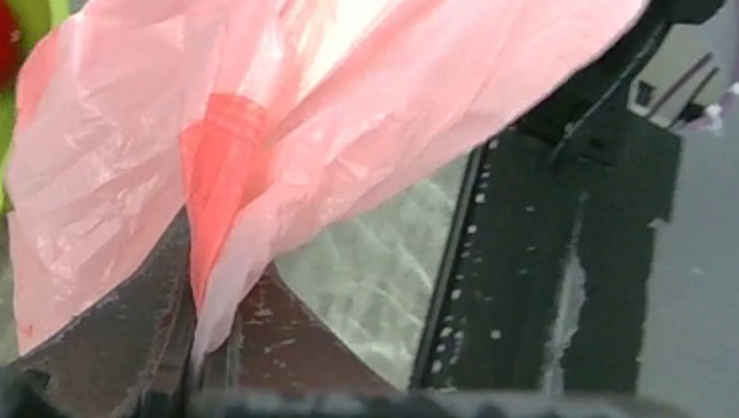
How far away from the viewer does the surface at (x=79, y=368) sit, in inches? Close to 3.0in.
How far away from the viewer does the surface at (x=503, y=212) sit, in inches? Close to 20.4in.
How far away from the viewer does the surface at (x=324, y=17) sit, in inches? Close to 4.6in.
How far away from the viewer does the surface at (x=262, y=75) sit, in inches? Close to 4.4in.
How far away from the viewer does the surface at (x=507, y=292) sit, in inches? Close to 19.7in.
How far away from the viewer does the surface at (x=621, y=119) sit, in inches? Close to 22.4in.
